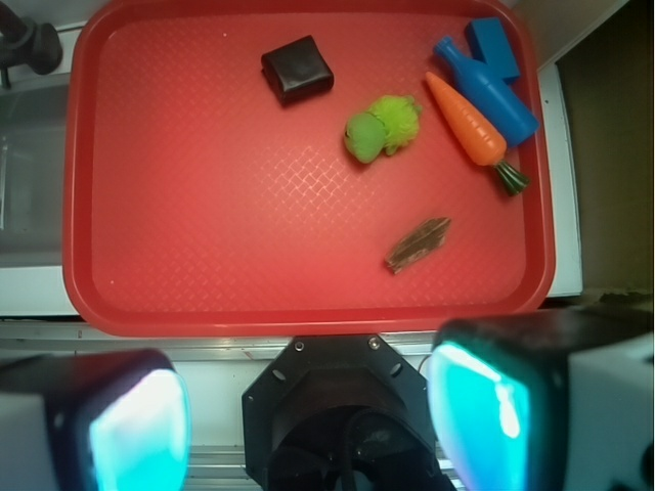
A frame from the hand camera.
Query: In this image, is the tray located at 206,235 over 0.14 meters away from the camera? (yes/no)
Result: yes
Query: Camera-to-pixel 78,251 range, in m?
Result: approx. 0.278 meters
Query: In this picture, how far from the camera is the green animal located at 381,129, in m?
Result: approx. 0.276 meters
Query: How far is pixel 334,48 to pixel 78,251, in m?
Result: approx. 0.289 meters
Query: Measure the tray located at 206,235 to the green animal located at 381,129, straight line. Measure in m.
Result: approx. 0.173 meters
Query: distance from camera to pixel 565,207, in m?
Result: approx. 0.308 meters
